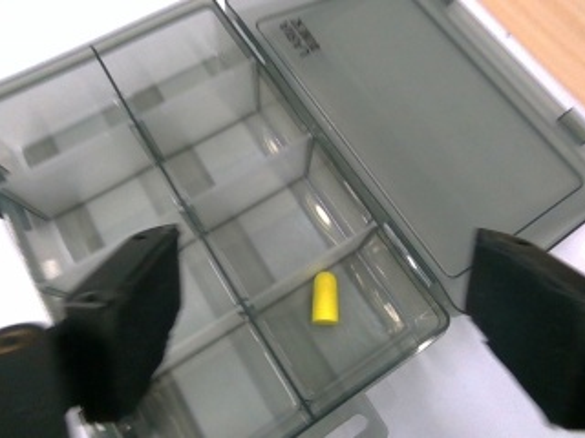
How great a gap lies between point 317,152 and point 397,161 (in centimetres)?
5.2

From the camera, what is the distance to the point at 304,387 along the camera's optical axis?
0.179m

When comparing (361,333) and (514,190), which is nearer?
(361,333)

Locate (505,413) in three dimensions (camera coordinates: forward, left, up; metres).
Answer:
(0.180, -0.096, -0.088)

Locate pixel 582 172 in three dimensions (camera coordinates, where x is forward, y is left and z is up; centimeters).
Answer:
(21.5, -15.5, 2.5)

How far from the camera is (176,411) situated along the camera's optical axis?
0.571 feet

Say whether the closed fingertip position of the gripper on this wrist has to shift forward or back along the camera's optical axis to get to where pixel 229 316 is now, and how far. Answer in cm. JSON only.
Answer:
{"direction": "forward", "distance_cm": 7.1}

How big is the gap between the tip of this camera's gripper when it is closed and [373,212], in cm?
6.1

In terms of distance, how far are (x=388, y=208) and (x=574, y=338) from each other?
0.140m

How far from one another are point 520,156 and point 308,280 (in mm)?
134

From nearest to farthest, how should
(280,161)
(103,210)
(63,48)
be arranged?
(280,161) → (103,210) → (63,48)

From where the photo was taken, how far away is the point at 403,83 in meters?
0.230

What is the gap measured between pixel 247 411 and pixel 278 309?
4.7 centimetres

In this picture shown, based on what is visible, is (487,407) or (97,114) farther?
(97,114)

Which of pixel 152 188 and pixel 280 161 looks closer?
pixel 280 161

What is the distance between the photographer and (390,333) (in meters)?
0.188

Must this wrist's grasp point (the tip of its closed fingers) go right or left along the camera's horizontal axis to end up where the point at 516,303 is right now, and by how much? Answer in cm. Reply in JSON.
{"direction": "right", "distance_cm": 3.9}

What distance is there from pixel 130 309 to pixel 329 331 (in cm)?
13.1

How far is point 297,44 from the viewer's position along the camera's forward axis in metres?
0.220

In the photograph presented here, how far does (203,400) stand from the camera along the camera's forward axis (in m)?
0.176

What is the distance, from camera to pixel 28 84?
0.182 metres

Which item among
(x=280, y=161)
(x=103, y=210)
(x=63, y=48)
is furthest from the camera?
(x=63, y=48)

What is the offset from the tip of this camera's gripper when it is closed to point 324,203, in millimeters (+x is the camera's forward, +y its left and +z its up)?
(95, -10, 15)

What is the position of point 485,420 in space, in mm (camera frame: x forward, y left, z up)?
(179, -86, -91)

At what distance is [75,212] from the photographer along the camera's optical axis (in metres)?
0.202

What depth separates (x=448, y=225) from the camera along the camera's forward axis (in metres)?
0.202

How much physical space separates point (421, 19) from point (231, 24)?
0.123 metres
